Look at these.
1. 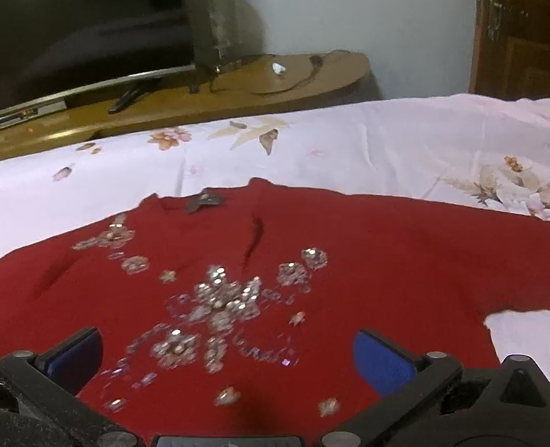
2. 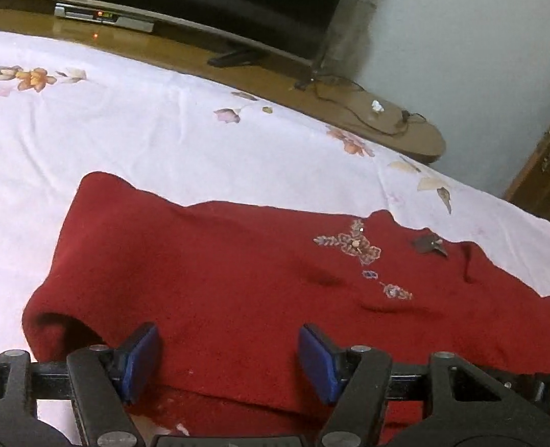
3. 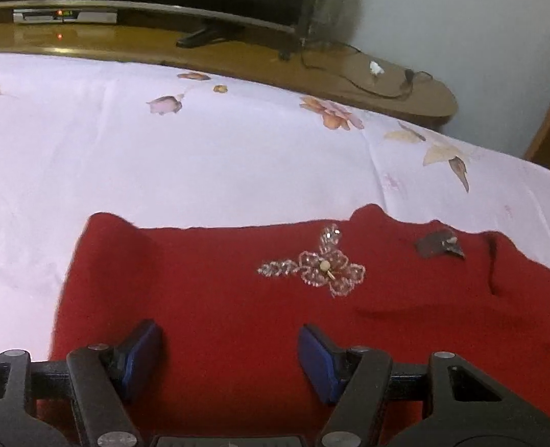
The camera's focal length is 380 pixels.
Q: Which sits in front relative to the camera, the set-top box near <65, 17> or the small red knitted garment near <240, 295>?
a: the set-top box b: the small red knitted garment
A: b
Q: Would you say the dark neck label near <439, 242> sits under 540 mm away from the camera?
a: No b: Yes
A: b
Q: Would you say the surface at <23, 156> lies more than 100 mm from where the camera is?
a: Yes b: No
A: a
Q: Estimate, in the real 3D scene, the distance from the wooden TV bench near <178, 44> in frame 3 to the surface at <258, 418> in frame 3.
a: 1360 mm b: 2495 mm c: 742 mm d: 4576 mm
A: c
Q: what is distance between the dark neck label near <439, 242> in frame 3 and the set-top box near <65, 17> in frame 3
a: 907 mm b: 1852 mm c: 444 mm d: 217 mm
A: a
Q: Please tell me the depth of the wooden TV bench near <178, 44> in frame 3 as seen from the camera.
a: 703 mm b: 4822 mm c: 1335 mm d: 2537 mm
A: a
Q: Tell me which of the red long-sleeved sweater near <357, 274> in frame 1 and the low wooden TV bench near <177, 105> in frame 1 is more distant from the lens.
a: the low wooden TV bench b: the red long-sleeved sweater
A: a
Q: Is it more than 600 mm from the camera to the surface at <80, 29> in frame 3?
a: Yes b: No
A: a
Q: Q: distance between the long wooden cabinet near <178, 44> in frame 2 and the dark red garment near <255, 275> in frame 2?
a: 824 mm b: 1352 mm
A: a
